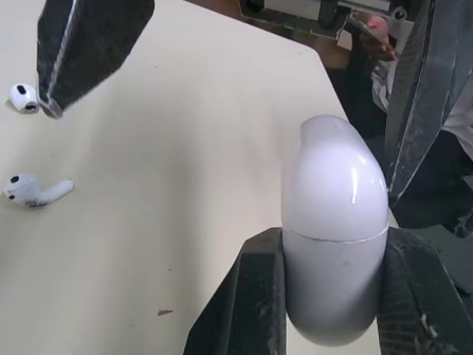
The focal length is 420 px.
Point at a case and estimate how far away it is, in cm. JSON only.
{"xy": [334, 215], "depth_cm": 7.2}
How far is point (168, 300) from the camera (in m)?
0.187
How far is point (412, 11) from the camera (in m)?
0.119
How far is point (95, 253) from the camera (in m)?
0.192
